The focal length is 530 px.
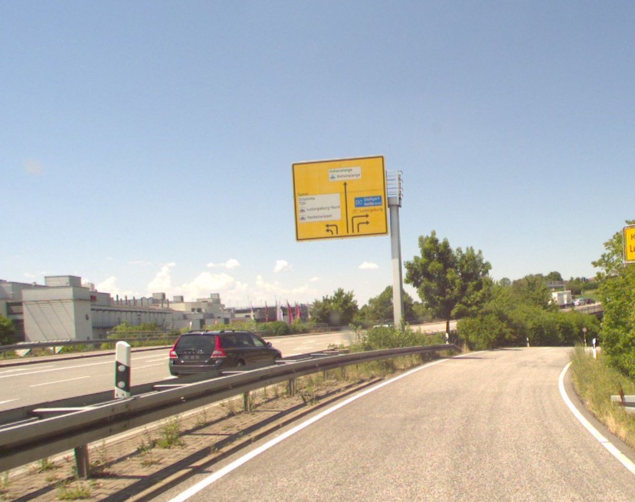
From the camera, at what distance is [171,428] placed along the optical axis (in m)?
7.54

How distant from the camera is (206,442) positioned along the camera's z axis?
269 inches

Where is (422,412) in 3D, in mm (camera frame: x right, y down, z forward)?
(1884, 2814, 9020)

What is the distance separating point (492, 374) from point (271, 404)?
8657 mm

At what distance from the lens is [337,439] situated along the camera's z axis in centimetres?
698

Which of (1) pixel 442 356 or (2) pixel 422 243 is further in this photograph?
(2) pixel 422 243

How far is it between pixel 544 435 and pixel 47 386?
586 inches

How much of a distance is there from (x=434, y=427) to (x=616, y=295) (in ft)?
32.6

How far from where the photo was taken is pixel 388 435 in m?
7.19

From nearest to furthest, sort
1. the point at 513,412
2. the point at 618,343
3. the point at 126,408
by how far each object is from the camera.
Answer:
the point at 126,408
the point at 513,412
the point at 618,343

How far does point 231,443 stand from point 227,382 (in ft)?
3.76

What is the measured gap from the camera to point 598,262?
15487 millimetres

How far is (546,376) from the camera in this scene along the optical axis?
15074 millimetres

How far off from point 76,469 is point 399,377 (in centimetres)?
1088

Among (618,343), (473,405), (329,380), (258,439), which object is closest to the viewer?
(258,439)

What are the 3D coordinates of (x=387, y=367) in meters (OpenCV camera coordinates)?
(2.34, 3.76, 17.14)

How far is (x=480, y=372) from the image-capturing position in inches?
663

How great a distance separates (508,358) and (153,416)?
70.8 feet

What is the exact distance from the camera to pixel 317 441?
702 centimetres

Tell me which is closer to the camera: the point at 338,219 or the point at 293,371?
the point at 293,371

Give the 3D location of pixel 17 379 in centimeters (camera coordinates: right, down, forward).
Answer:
(-974, 442, 2005)

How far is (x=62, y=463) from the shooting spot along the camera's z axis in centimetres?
623

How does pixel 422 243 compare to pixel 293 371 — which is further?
pixel 422 243
